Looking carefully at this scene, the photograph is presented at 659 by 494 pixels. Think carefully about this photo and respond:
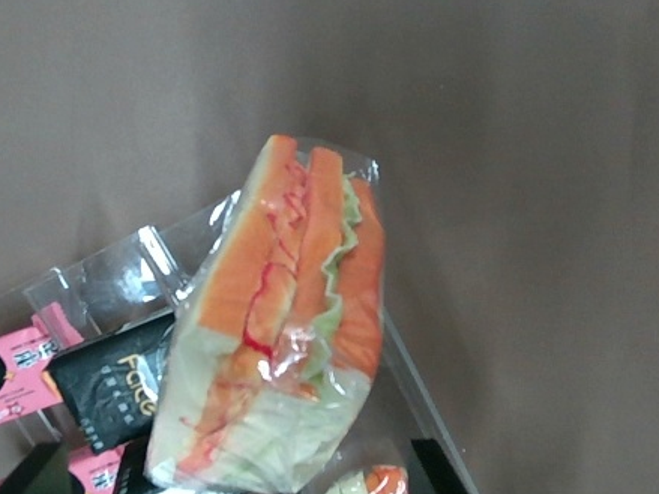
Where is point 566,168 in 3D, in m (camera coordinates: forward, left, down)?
(0.403, -0.159, -0.053)

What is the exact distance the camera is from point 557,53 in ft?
1.268

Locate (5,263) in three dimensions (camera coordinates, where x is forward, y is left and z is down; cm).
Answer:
(36.9, 21.7, 1.1)

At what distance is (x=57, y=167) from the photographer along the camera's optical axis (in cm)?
36.1

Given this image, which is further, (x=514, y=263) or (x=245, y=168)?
(x=514, y=263)

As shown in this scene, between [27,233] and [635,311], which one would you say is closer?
[27,233]

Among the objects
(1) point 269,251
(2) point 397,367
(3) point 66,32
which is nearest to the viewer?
(1) point 269,251

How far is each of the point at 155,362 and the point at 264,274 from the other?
141 millimetres

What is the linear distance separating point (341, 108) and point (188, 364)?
264 millimetres

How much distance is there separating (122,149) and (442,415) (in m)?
0.292

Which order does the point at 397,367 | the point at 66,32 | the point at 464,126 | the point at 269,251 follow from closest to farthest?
the point at 269,251, the point at 66,32, the point at 464,126, the point at 397,367

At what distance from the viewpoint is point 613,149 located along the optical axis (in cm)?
40.4

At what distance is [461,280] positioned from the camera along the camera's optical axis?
41.0cm

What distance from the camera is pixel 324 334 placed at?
14.6cm

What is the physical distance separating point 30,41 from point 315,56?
0.588 ft

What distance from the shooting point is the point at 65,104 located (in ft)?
1.163

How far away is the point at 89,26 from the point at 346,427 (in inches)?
12.21

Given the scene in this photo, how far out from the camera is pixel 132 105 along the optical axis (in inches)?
14.17

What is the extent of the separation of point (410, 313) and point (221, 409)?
26.8 cm

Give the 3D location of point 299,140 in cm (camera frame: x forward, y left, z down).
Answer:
(37.8, 2.0, -7.0)

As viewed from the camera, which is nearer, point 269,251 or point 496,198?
point 269,251

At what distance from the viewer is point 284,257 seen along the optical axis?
166 mm

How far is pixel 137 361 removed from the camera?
0.886 ft
